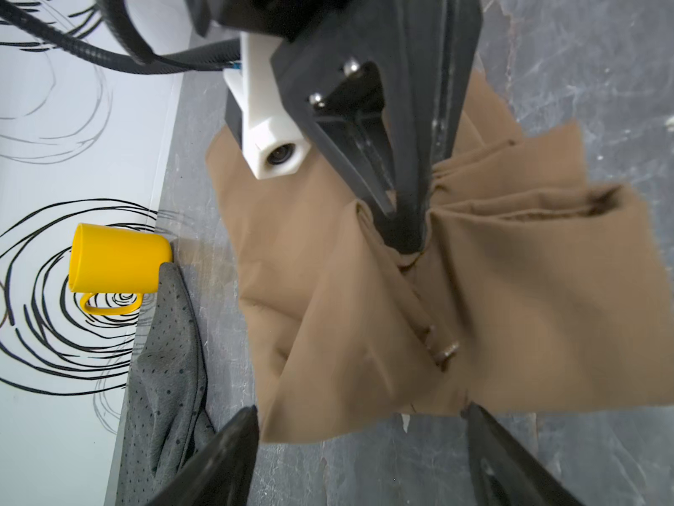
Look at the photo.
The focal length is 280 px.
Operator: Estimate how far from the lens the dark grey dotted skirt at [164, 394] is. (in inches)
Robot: 12 in or so.
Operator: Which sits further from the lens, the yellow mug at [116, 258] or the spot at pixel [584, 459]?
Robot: The yellow mug at [116, 258], I'd say.
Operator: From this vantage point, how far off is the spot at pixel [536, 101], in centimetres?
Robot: Around 12 cm.
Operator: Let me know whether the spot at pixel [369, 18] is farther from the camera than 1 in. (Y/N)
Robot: Y.
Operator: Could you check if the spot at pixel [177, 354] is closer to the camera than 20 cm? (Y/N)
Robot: N.
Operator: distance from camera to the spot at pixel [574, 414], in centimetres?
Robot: 10 cm.
